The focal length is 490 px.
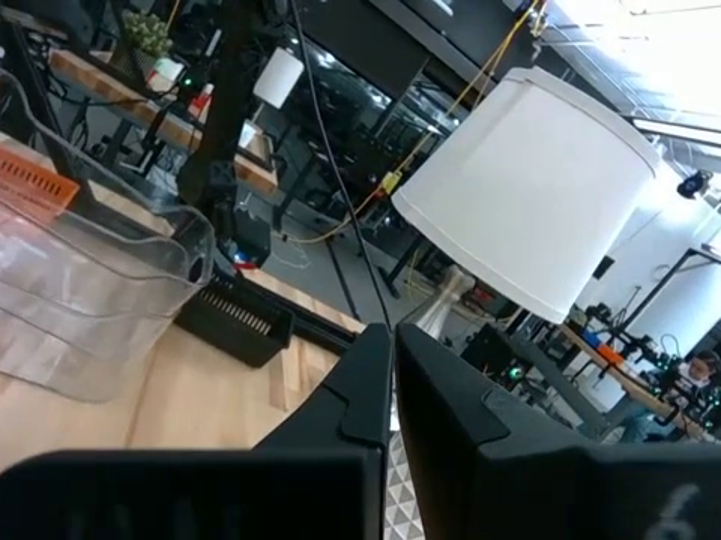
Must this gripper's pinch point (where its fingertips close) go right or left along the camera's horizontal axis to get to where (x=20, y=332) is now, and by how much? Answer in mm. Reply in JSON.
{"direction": "left", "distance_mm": 277}

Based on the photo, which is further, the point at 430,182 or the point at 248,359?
the point at 248,359

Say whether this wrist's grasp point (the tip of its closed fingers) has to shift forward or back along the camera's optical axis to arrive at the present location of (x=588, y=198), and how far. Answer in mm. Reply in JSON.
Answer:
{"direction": "forward", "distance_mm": 403}

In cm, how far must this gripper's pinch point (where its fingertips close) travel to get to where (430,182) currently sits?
45.8

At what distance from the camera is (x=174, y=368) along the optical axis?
52.9 centimetres

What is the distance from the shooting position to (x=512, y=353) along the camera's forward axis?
12.528 ft

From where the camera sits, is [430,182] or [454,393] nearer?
[454,393]

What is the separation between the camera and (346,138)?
16.146ft

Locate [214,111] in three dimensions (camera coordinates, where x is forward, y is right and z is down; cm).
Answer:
(60.4, -18.2, -19.6)

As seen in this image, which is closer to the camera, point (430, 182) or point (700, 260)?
point (430, 182)

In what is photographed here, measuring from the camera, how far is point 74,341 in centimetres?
39.4

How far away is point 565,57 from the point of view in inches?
206.00

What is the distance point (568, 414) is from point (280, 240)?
2.659 metres

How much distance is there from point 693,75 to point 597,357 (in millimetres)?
2729

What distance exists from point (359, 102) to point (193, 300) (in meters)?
4.590

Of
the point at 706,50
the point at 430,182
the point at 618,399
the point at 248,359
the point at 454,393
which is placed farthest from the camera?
the point at 706,50

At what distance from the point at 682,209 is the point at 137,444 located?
5.519 metres

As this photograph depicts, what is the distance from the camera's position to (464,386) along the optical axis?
2.95 inches

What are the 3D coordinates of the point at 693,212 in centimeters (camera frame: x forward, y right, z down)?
(474.6, 322.8, -56.1)

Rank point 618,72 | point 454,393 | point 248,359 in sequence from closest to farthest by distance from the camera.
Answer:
point 454,393 < point 248,359 < point 618,72

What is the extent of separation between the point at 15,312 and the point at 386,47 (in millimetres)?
4988

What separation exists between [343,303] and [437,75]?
8.840 ft

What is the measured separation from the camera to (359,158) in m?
4.963

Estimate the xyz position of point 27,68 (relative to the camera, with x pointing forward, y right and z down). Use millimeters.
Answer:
(576, -397, -241)

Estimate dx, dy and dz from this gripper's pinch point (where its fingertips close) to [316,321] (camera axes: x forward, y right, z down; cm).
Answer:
(73.1, -8.6, 7.0)

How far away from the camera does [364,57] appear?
4.803m

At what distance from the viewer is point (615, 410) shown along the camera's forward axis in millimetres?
3247
